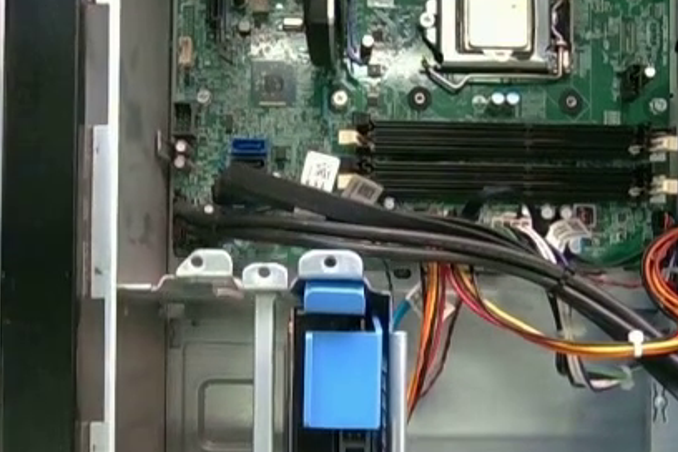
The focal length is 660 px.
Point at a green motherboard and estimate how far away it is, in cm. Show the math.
Pixel: (246, 77)
Opposite edges: (175, 57), (668, 57)
Size in pixels = 668 − 175 = 493 px
True size ≈ 24.5 cm
Distance from the camera = focal length × true size / size in pixels = 660 × 24.5 / 493 = 32.8 cm
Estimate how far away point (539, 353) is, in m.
0.341
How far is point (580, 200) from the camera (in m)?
0.319
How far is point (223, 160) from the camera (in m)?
0.320
